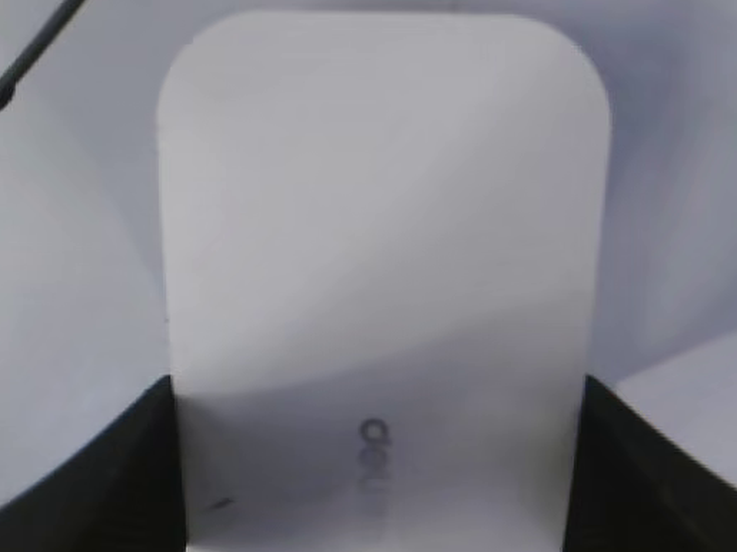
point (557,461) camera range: 11 cm
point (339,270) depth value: 10 cm
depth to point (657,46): 14 cm
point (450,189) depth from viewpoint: 10 cm
